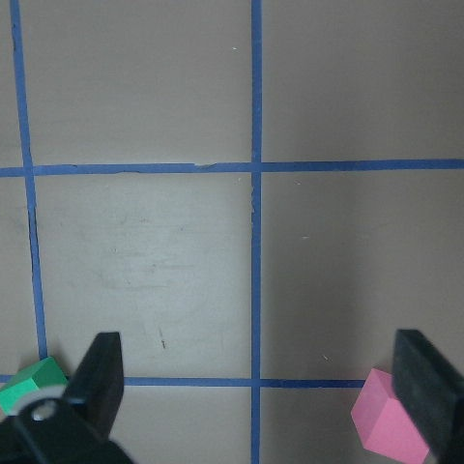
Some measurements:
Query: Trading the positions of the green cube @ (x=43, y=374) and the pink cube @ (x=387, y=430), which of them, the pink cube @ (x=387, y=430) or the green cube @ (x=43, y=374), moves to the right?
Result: the green cube
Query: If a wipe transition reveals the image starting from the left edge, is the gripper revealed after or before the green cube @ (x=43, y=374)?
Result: after
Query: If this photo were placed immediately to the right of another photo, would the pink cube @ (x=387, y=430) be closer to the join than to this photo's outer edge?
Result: no
